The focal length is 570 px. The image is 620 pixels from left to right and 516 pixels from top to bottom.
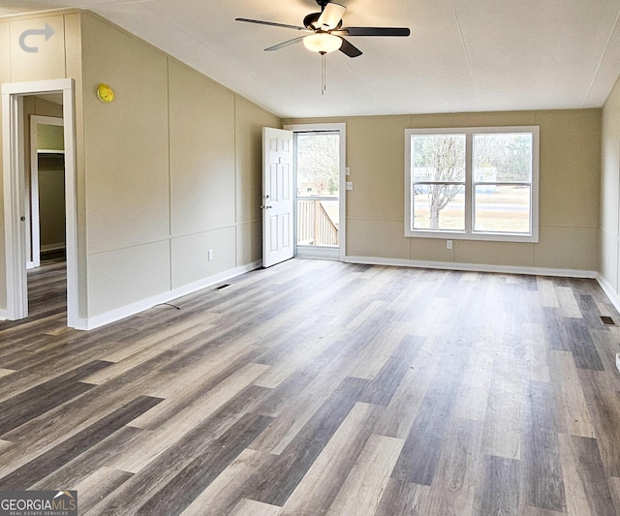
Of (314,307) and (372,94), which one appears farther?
(372,94)

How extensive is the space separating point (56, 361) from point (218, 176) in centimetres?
347

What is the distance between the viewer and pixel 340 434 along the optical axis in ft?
9.37

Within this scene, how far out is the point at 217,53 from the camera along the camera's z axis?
5836mm

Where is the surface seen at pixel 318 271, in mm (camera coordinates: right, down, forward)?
(113, 187, 7809)

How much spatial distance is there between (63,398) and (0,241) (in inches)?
94.5

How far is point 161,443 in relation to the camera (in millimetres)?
2727

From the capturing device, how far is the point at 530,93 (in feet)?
22.0

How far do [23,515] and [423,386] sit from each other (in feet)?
7.37

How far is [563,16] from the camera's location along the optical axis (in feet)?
14.4

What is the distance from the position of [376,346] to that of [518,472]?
1958mm

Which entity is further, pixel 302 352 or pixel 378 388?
pixel 302 352

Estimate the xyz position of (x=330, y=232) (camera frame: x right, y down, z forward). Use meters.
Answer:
(0.34, -0.41, 9.23)

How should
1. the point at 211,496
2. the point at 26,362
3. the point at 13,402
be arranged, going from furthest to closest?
the point at 26,362 → the point at 13,402 → the point at 211,496

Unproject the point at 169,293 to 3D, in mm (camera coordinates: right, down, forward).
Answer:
(-1484, 377, 5969)

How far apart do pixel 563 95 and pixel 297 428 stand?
560 centimetres

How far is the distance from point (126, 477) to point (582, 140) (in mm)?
6971

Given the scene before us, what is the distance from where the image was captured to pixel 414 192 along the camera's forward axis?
828 cm

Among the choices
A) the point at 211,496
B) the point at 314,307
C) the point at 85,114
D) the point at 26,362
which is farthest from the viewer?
the point at 314,307

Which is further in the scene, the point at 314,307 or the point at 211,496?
the point at 314,307

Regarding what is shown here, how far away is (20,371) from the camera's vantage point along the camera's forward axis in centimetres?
375

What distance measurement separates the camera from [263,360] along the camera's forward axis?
402 centimetres

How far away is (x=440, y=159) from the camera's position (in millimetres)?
8102
